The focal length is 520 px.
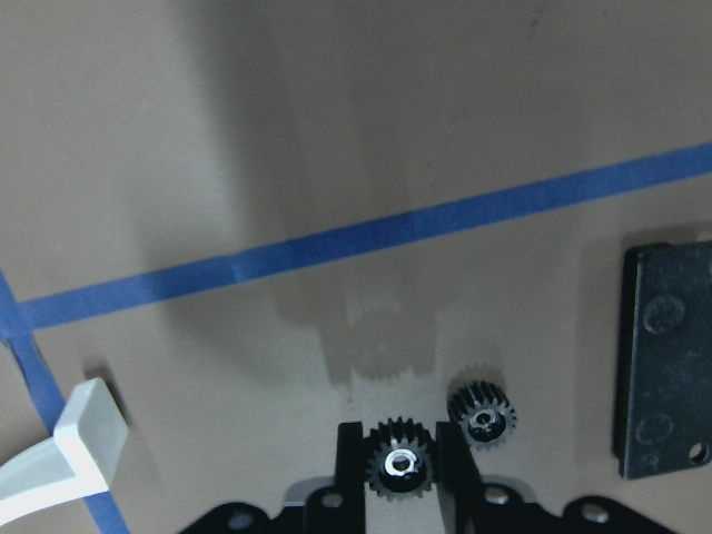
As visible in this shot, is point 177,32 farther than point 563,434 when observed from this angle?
No

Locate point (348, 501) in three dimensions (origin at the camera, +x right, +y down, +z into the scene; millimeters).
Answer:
(-2, 51, 113)

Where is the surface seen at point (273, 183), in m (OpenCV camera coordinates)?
(-0.025, -0.025, 0.151)

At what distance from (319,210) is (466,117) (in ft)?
0.167

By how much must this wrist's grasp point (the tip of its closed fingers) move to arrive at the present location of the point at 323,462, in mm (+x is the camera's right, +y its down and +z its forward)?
(-25, 12, 26)

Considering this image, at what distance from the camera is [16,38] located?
0.133 m

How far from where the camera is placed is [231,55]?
13.9 cm

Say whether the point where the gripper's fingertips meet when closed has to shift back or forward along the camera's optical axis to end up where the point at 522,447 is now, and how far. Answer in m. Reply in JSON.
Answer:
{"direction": "forward", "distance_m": 0.032}

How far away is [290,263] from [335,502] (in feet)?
0.239

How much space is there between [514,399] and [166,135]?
14.4 cm

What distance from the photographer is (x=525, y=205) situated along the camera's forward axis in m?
0.161

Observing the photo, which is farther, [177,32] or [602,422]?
[602,422]

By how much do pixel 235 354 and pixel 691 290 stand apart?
0.487ft

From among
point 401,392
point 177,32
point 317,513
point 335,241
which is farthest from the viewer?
point 401,392

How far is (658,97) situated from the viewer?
0.502 feet

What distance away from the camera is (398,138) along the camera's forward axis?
0.493 ft

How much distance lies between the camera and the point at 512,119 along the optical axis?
0.497 feet

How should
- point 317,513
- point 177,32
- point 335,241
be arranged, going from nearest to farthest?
point 317,513 → point 177,32 → point 335,241

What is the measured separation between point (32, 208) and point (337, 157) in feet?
0.290

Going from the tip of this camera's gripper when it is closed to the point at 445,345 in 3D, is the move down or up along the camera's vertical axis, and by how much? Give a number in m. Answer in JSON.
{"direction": "up", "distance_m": 0.032}

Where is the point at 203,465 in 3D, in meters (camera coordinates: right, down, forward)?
(-0.055, 0.069, 0.181)

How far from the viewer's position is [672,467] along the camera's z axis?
188 mm

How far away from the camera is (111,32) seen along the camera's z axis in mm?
134

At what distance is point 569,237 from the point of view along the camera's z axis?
16.5 centimetres

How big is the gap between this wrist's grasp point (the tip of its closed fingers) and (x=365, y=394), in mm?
25

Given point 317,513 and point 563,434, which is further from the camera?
point 563,434
